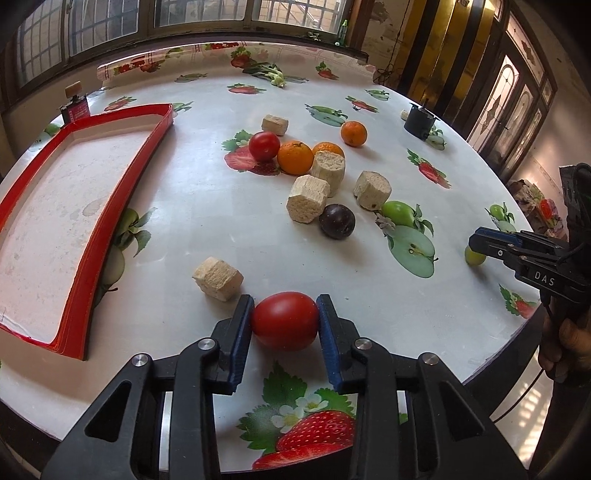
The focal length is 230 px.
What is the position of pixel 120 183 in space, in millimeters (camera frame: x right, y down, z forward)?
(-124, -45, 137)

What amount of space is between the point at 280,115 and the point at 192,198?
0.21m

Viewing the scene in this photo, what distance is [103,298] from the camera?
11.3 cm

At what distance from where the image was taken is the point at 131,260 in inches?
5.28

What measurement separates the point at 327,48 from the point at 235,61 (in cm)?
90.8

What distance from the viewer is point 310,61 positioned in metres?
0.54

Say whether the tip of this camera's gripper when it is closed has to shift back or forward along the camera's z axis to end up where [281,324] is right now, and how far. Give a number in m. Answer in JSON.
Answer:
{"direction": "back", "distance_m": 0.032}

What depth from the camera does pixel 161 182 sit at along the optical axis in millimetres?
183

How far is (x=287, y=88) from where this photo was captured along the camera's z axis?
0.41m

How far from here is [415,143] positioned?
0.35m

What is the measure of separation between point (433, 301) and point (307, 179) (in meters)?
0.14

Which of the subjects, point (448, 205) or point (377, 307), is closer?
point (377, 307)

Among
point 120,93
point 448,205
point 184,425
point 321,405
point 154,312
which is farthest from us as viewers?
point 120,93

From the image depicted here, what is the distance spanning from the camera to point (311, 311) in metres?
0.10

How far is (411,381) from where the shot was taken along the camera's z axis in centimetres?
6.1

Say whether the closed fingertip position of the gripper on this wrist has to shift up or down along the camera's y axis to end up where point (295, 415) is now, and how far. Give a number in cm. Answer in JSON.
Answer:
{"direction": "down", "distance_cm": 5.2}

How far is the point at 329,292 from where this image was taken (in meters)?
0.15

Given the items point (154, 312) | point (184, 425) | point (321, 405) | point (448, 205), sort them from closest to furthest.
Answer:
point (184, 425), point (321, 405), point (154, 312), point (448, 205)

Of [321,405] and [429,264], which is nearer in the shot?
[321,405]

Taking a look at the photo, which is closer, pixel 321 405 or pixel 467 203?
pixel 321 405

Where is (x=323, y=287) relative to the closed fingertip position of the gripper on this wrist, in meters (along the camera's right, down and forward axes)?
(0.026, -0.005, 0.017)

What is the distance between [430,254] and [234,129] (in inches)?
10.35

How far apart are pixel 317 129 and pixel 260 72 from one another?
32.5cm

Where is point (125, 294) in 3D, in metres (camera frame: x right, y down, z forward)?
(-0.102, 0.034, 0.119)

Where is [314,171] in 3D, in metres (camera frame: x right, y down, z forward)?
(0.026, -0.060, 0.186)

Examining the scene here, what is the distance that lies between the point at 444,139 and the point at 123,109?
0.61m

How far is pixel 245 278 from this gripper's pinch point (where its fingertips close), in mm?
29
